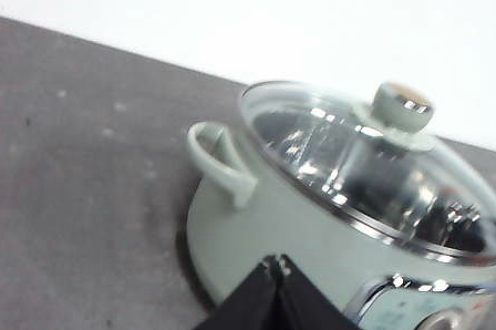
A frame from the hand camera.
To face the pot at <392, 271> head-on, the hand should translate 2.8 inches to the right and 3.7 inches down.
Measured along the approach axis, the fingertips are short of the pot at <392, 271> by 5.9 inches.
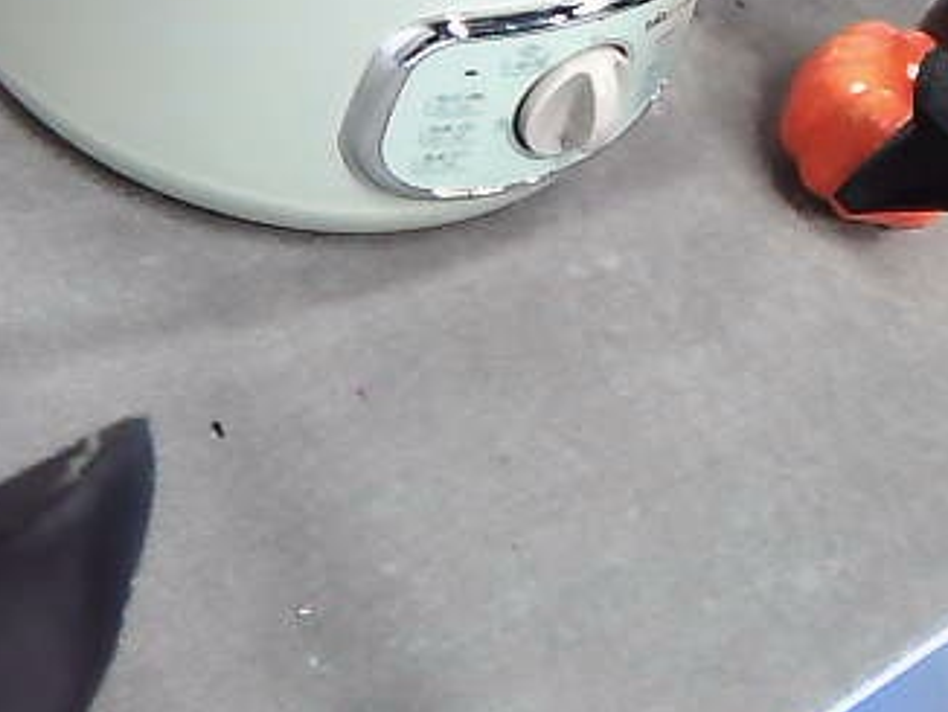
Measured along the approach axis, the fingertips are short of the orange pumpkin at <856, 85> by 13.9 inches.
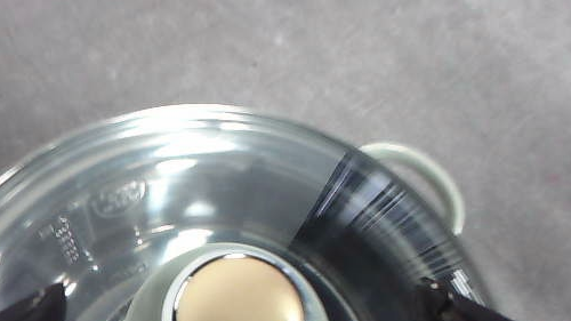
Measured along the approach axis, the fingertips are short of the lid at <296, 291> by 1.1 inches.
